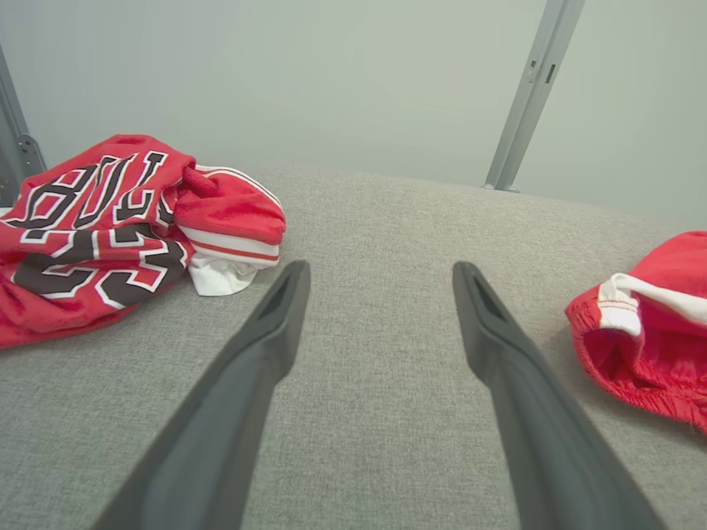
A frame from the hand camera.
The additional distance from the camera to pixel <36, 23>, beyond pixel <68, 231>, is 33.6 centimeters.
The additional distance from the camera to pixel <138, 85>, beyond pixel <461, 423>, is 41.3 centimeters.
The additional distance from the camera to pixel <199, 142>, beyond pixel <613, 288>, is 47.8 centimeters.
